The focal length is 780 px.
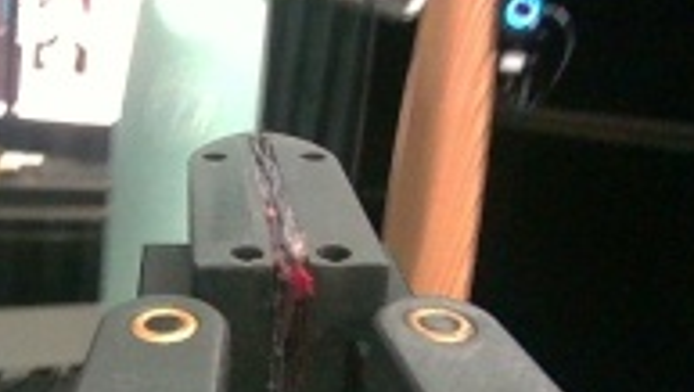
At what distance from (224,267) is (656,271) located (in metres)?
1.39

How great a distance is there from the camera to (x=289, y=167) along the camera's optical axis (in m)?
0.11

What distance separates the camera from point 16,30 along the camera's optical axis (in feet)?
4.89

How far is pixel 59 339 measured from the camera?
5.606ft

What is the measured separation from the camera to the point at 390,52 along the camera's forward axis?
159.7 cm

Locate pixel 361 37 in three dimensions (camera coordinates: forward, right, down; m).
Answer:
(2.604, 0.036, -0.518)

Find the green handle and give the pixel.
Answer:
(185, 106)

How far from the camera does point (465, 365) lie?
7.0 cm

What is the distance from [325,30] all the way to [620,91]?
1245mm

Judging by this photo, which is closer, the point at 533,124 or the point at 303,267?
the point at 303,267

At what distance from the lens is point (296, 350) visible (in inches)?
3.26

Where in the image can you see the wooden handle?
(444, 106)

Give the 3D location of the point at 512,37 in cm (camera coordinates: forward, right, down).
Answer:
(154.0, 29.7, -29.6)

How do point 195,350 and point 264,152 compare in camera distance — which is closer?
point 195,350

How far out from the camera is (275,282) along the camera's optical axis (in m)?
0.08

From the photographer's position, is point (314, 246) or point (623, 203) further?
point (623, 203)

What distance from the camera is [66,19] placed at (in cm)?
155.7

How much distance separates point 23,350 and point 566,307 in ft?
3.67

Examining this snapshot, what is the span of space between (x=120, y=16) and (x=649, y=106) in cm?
103.2
